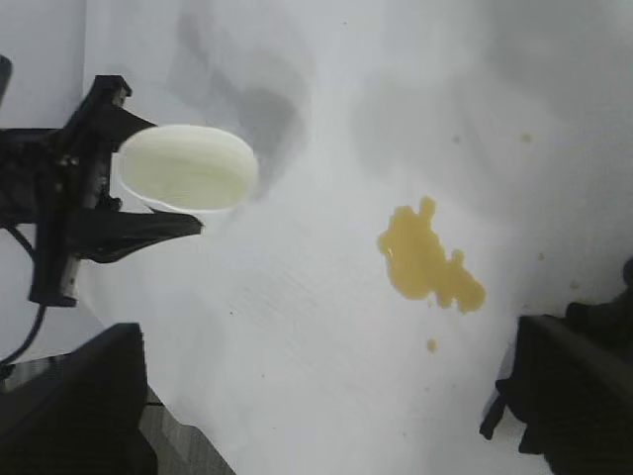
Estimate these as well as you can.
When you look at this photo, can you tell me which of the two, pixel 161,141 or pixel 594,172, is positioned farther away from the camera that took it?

pixel 161,141

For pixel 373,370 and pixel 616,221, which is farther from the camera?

pixel 373,370

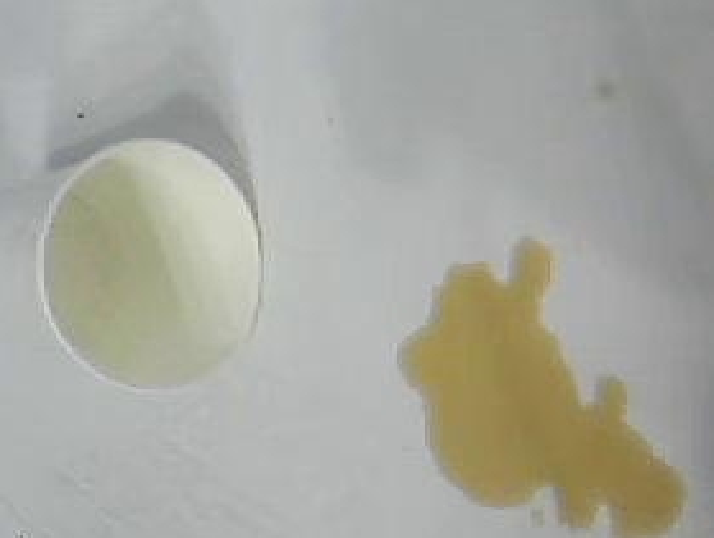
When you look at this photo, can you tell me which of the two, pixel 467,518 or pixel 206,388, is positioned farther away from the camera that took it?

pixel 206,388

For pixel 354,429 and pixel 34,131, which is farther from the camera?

pixel 34,131

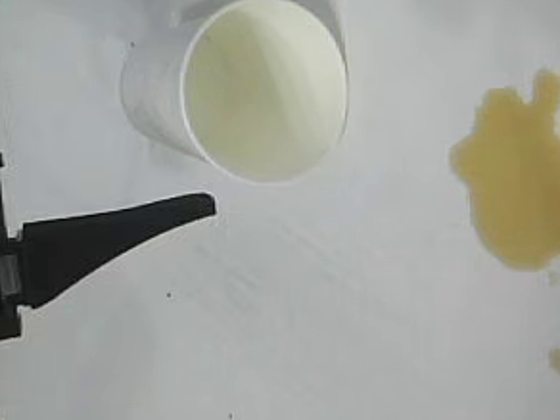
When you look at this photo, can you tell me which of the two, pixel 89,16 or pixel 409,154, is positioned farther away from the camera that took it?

pixel 89,16

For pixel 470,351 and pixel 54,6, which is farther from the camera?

pixel 54,6

